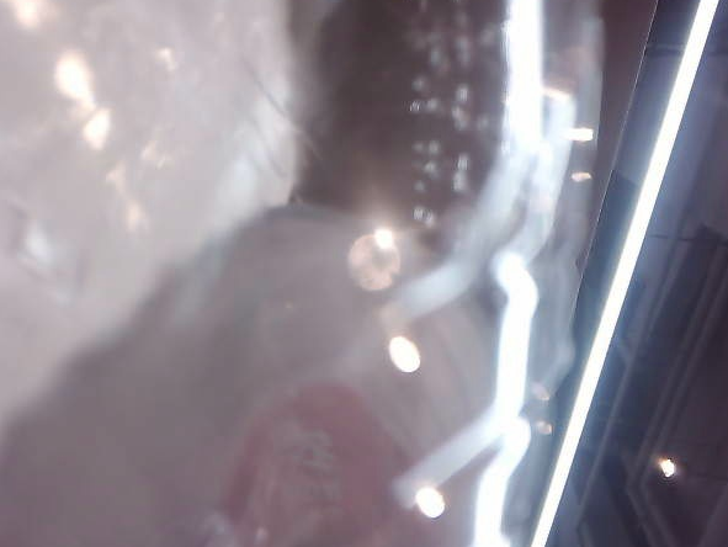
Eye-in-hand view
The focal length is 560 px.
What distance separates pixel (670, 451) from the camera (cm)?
Pixel (670, 451) sits about 308.4cm away.
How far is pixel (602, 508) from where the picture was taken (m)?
3.267m, roughly.
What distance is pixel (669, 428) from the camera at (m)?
Depth: 3.107m.
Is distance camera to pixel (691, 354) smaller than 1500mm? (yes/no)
no
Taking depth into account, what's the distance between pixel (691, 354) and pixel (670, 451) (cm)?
I'd say 55.3cm.
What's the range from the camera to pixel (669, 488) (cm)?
The depth is 307.5cm.
